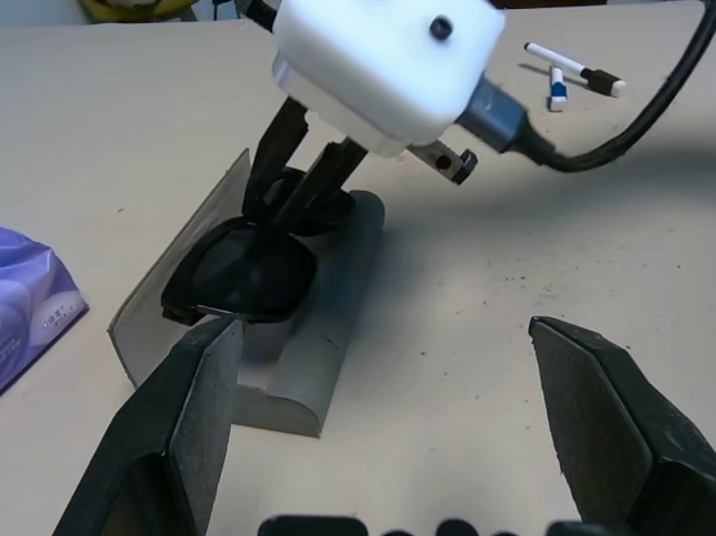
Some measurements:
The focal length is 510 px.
- Does the camera see the point at column 627, row 23 from a shorter distance than the point at column 578, row 367? (Y/N)
- N
- If you measured straight from the point at column 146, row 257 to the point at column 578, row 367 with a ruler, what would you get?
- roughly 27.5 cm
- Camera-to-point at column 581, row 286 range?
- roughly 25.1 cm
